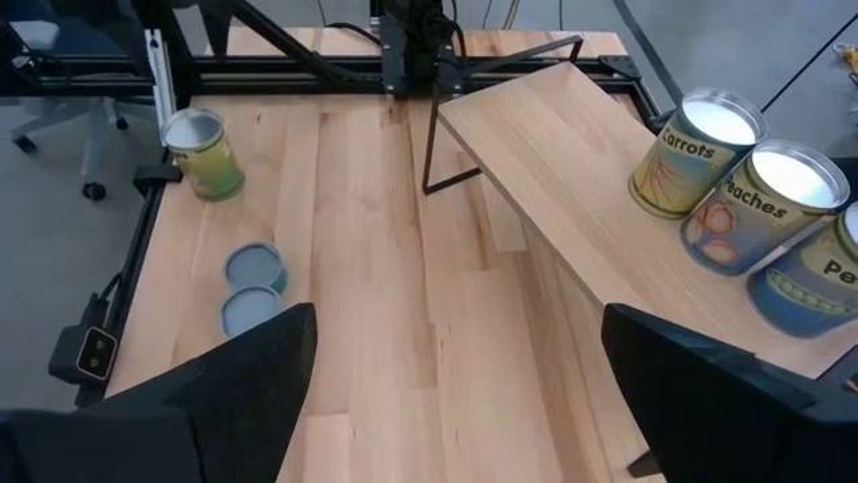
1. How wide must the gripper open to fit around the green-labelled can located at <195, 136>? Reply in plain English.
Looks like 0.063 meters.
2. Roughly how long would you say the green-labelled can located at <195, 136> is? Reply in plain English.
Estimated 0.116 meters.
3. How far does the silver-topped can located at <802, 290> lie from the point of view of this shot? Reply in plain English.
0.327 meters, roughly.
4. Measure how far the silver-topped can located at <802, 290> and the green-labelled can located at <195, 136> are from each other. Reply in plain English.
I'd say 0.604 meters.
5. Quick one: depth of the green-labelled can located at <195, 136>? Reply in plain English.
Around 0.500 meters.
